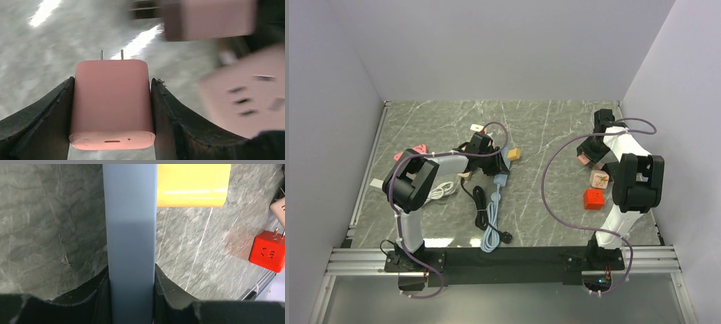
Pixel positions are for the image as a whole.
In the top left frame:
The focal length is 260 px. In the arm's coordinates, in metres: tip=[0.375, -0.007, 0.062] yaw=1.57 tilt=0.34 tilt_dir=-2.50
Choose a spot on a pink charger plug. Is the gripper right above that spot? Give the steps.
Pink charger plug: pixel (111, 103)
Going straight down, the gripper lands at: (112, 87)
Offset right in the picture ≈ 0.005 m
Offset up in the picture ≈ 0.009 m (measured parallel to the ground, though from here the point appears below the landing spot)
Picture right, in the arm's axes = (cos(yaw), sin(yaw)) = (cos(1.57), sin(1.57)) = (0.001, 1.000)
Picture up, in the arm's axes = (-sin(yaw), cos(yaw)) = (-1.000, 0.001)
Move = offset right × picture right + offset up × picture up = 0.005 × (0.001, 1.000) + 0.009 × (-1.000, 0.001) = (-0.009, 0.005) m
New position = tip + move = (0.375, -0.007) + (-0.009, 0.005) = (0.366, -0.002) m
Length of the move = √((-0.009)² + 0.005²) = 0.010 m
Lined up (within 0.02 m)? 0.010 < 0.02, so yes
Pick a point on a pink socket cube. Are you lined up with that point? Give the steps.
Pink socket cube: pixel (265, 92)
Going straight down, the gripper lands at: (112, 87)
Offset right in the picture ≈ 0.080 m
Offset up in the picture ≈ 0.008 m
Picture right, in the arm's axes = (cos(yaw), sin(yaw)) = (cos(1.57), sin(1.57)) = (0.001, 1.000)
Picture up, in the arm's axes = (-sin(yaw), cos(yaw)) = (-1.000, 0.001)
Move = offset right × picture right + offset up × picture up = 0.080 × (0.001, 1.000) + 0.008 × (-1.000, 0.001) = (-0.008, 0.080) m
New position = tip + move = (0.375, -0.007) + (-0.008, 0.080) = (0.367, 0.073) m
Length of the move = √((-0.008)² + 0.080²) = 0.080 m
Lined up (within 0.02 m)? 0.080 ≥ 0.02, so no
